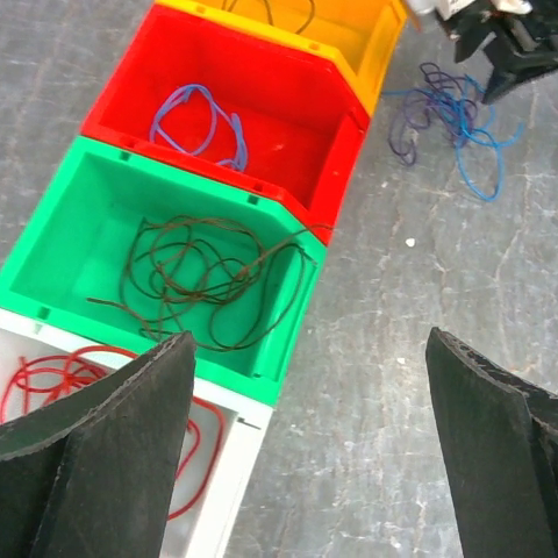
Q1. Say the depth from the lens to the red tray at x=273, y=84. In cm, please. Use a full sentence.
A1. Measured from the camera, the red tray at x=273, y=84 is 39 centimeters away.

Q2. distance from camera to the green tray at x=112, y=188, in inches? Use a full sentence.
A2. The green tray at x=112, y=188 appears at a camera distance of 14 inches.

